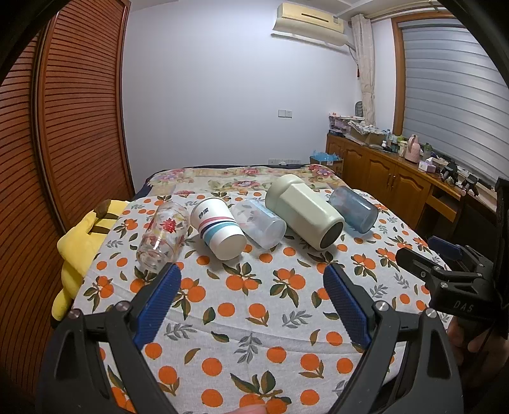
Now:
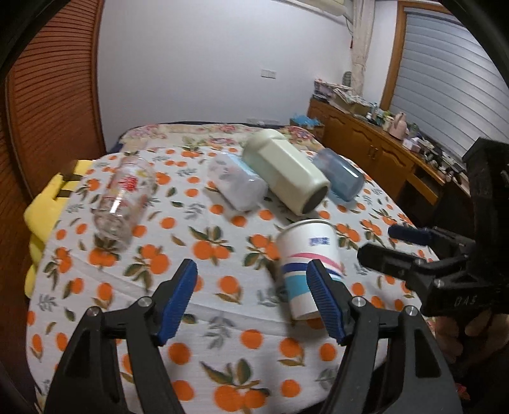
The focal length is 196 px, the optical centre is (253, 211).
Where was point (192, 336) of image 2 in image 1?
[224, 352]
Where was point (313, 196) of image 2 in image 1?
[328, 232]
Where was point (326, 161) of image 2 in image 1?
[342, 197]
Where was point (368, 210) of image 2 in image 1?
[384, 239]
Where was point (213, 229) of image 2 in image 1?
[243, 265]
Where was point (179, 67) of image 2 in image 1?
[200, 112]
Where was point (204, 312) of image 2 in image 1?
[235, 332]
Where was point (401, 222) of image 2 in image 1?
[416, 245]
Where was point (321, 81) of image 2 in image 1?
[335, 115]
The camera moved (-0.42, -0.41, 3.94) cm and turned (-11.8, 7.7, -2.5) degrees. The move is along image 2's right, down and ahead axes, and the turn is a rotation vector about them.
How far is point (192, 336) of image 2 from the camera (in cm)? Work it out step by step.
Same point in image 1: (224, 352)
Lens distortion: too large to triangulate
Depth ≈ 14.4 cm
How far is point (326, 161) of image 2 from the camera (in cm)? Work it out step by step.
Same point in image 1: (342, 197)
Lens distortion: too large to triangulate
Depth ≈ 34.5 cm
